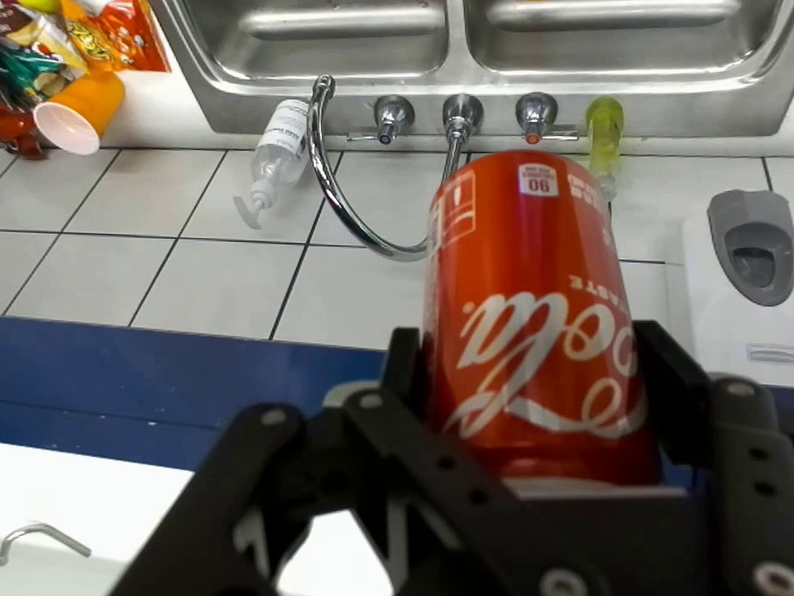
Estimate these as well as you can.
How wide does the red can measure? Approx. 5.2 centimeters
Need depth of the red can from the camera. Approx. 14.8 centimeters
